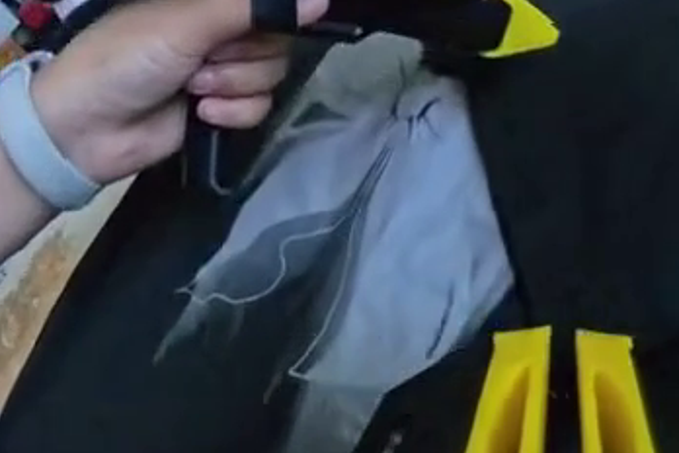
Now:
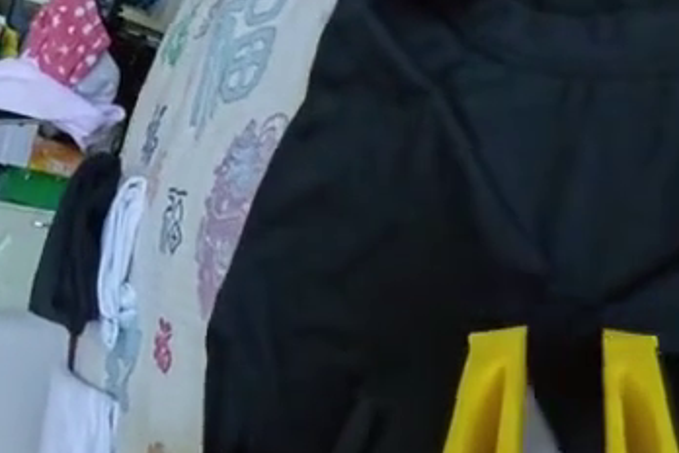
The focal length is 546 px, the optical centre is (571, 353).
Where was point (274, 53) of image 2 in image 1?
out of view
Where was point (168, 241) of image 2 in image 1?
hidden
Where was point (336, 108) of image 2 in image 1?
out of view
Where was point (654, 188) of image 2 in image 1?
out of view
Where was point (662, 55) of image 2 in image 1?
out of view
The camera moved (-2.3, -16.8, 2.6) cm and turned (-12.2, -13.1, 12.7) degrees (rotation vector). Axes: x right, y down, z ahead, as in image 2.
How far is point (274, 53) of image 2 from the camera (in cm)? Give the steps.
Same point in image 1: out of view, so can't triangulate
Estimated depth ~ 31.3 cm
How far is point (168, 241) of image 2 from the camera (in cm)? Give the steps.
Same point in image 1: hidden, so can't triangulate
Estimated depth ~ 37.8 cm
